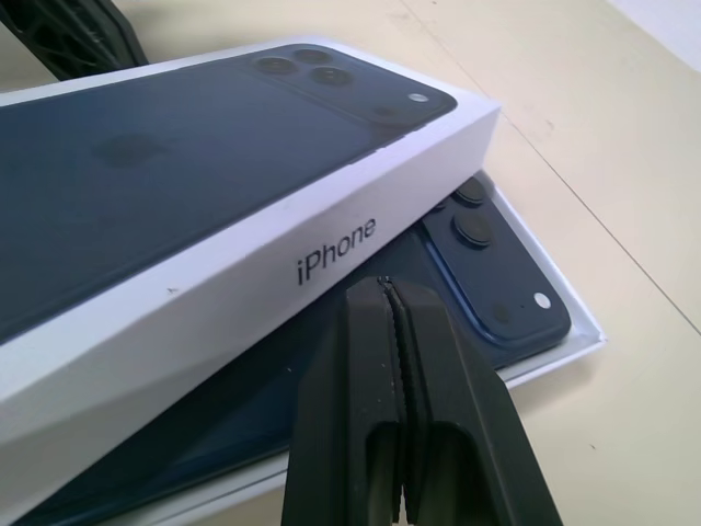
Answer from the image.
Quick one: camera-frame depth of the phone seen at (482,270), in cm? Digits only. 13.5
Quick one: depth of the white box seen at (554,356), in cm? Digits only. 12.9
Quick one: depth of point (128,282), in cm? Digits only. 7.8
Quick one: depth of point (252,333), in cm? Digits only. 10.0
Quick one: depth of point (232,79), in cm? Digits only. 14.6
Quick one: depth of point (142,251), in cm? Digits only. 8.3
